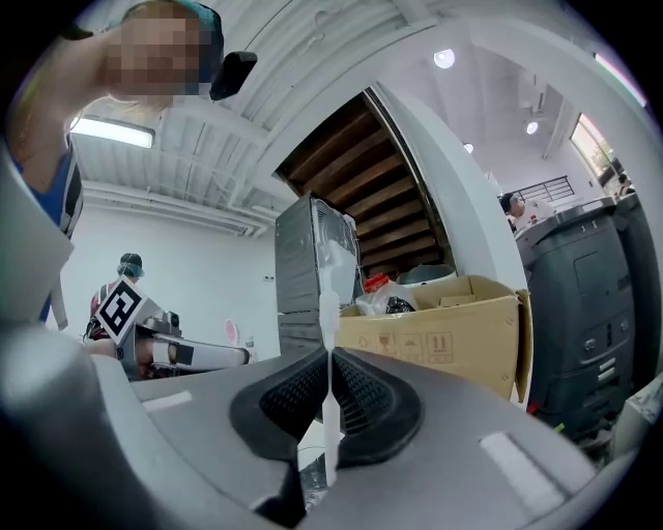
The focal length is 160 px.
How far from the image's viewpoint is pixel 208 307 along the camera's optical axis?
1895mm

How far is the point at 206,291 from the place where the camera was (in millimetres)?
1930

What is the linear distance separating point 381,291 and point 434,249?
182.6 centimetres

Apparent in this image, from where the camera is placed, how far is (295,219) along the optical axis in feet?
3.775

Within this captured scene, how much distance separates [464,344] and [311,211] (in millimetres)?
1059

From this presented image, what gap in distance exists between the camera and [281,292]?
118.1 cm

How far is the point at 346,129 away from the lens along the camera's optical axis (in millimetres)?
1208

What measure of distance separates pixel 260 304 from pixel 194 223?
1.700m

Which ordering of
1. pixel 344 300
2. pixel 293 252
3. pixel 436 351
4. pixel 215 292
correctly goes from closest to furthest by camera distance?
1. pixel 436 351
2. pixel 344 300
3. pixel 293 252
4. pixel 215 292

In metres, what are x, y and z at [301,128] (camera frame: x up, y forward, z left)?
(1.275, 1.135, 0.265)

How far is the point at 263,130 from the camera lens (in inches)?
48.19

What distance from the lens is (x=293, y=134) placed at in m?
1.170

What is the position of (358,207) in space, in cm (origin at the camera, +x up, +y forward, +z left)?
(75.5, 184.3, -34.3)

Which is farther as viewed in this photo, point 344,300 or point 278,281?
point 278,281

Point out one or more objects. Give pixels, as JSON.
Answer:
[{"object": "slim white plastic toothbrush", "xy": [329, 310]}]

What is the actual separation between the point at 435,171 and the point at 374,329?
1.157 metres

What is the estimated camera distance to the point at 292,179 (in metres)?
1.756

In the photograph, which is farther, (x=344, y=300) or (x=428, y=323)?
(x=344, y=300)
